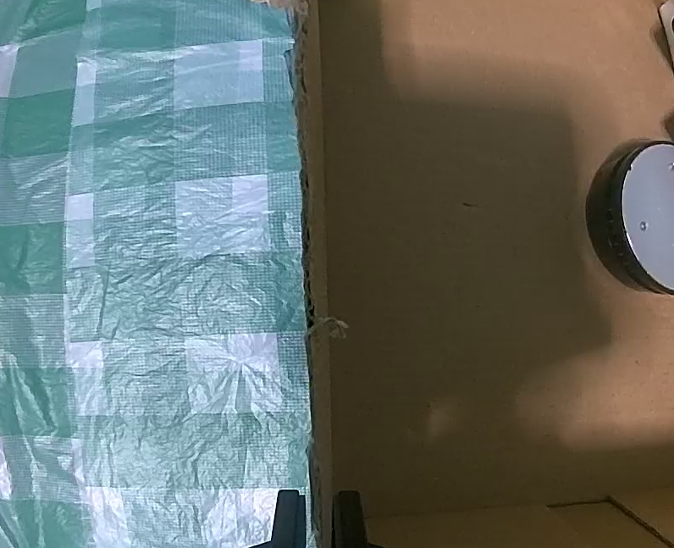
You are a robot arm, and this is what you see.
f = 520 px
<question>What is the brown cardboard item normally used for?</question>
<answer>Cardboard like this is normally used for packing, storing or shipping things.</answer>
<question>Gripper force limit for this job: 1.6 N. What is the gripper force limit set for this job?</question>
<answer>The gripper force limit is 1.6 N.</answer>
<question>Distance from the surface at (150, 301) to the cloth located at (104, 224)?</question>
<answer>About 3.7 cm.</answer>
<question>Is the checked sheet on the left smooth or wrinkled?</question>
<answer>Wrinkled</answer>
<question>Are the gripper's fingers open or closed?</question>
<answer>The two fingers are nearly closed, with a small gap between them.</answer>
